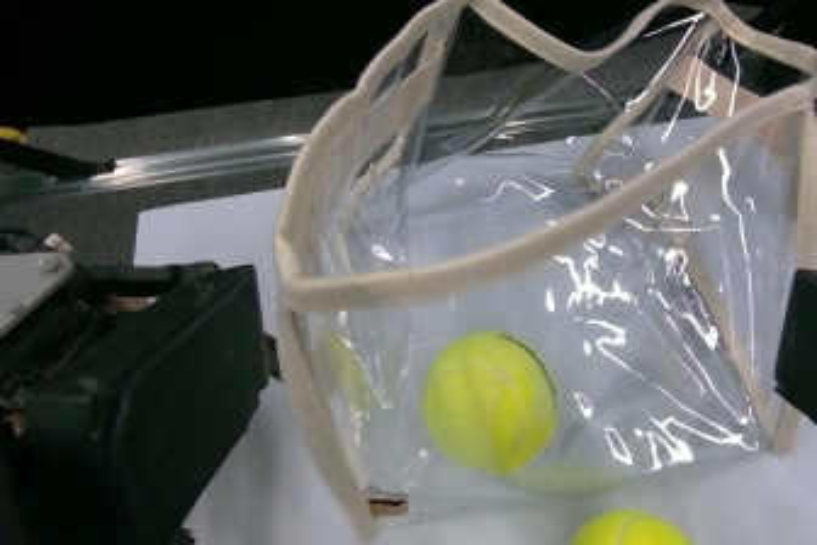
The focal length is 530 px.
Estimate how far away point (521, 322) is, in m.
0.353
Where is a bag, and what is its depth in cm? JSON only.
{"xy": [560, 198], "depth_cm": 40.5}
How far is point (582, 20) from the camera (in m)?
1.304
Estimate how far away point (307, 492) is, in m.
0.296
